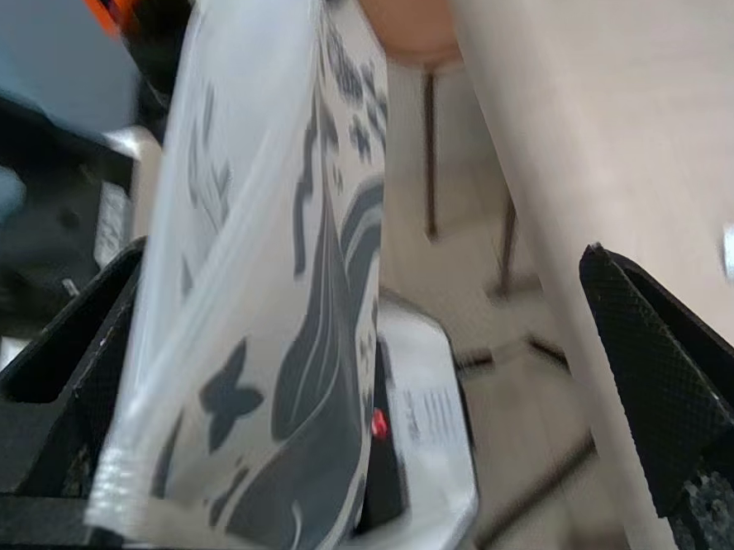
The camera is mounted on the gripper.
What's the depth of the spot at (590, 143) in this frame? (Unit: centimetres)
Estimated at 29.6 centimetres.

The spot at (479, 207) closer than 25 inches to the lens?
No.

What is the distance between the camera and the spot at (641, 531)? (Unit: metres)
The depth is 0.246 metres.

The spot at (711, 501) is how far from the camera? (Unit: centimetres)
Depth: 8.2 centimetres.

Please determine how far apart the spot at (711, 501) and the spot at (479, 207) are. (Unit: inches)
They're about 43.6 inches apart.

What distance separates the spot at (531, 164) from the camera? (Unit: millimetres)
I'd estimate 314 millimetres.

